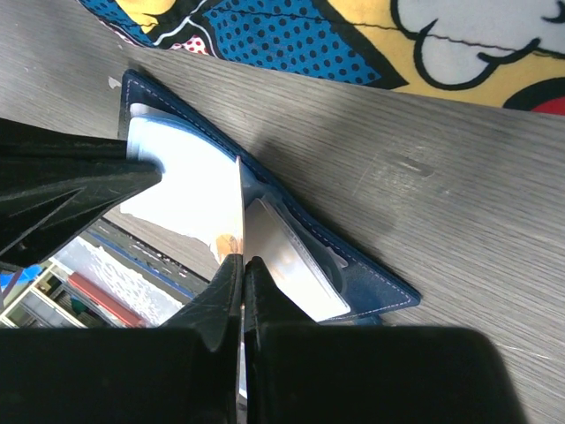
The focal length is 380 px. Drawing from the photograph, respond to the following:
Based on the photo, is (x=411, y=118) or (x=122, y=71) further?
(x=122, y=71)

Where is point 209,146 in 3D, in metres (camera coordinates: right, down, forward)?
(-0.030, -0.027, 0.157)

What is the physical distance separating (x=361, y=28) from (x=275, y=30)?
25mm

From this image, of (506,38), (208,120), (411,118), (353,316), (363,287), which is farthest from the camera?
(353,316)

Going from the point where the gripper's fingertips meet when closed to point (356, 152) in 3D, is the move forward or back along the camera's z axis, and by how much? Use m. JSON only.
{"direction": "back", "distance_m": 0.022}

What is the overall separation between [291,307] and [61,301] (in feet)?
15.36

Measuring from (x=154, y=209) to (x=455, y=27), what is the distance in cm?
17.6

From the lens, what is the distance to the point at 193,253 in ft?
0.96

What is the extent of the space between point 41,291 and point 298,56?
15.370 feet

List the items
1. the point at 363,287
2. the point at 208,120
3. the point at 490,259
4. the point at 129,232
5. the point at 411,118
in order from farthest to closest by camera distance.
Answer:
the point at 129,232 → the point at 363,287 → the point at 208,120 → the point at 490,259 → the point at 411,118

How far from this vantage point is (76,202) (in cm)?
16.6

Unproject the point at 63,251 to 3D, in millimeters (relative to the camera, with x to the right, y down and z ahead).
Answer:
(-409, 73, 677)

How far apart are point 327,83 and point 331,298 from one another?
0.09 metres

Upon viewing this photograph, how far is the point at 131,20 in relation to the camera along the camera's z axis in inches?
4.42

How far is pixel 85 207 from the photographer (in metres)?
0.17

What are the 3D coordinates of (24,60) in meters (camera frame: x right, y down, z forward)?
(-0.146, -0.086, 0.203)

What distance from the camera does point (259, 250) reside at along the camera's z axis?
0.16 m

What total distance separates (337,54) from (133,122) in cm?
9.5

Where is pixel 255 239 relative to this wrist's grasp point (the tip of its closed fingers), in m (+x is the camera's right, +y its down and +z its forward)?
(0.004, -0.008, 0.012)

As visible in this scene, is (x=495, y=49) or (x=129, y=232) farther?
(x=129, y=232)

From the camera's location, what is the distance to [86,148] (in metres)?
0.16

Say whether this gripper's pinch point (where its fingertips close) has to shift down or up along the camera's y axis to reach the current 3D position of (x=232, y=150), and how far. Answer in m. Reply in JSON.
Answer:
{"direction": "up", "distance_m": 0.045}

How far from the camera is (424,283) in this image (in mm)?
162

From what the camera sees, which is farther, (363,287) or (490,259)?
(363,287)

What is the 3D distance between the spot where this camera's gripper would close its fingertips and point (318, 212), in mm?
39

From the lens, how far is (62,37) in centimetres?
16.6

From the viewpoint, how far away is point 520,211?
11.2 cm
